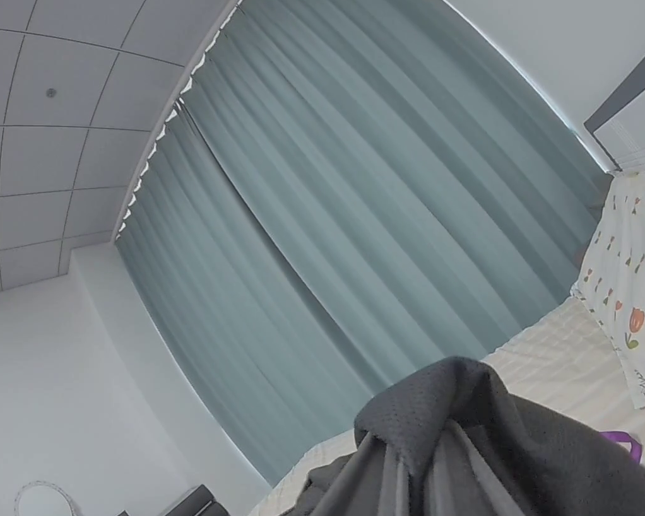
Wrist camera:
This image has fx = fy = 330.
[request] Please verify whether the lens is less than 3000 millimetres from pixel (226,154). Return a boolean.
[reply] true
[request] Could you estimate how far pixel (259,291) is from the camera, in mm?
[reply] The camera is 2164 millimetres from pixel (259,291).
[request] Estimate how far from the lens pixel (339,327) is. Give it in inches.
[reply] That's 73.9 inches.
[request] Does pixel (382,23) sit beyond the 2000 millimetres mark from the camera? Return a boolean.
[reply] false
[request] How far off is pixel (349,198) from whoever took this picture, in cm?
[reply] Maybe 168.1 centimetres.
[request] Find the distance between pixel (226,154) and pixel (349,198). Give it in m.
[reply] Roughly 0.956 metres.
